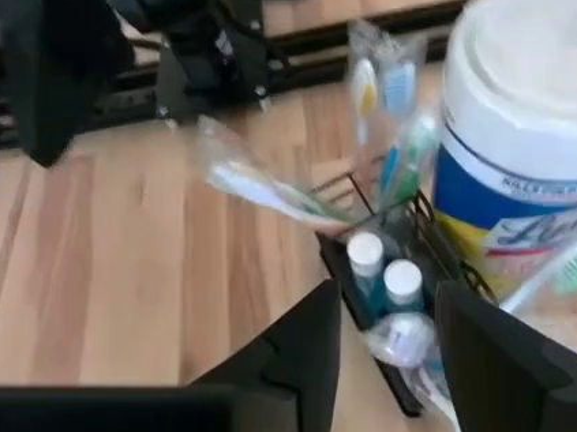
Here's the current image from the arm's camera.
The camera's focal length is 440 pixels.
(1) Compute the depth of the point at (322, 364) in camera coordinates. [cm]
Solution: 7.4 centimetres
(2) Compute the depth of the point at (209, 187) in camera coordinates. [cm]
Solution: 46.1 centimetres
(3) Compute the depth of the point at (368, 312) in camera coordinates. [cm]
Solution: 32.7 centimetres
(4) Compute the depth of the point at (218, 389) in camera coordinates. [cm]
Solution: 3.7 centimetres
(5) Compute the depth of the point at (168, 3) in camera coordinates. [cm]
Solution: 39.3 centimetres
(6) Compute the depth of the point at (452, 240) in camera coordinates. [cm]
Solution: 27.9 centimetres
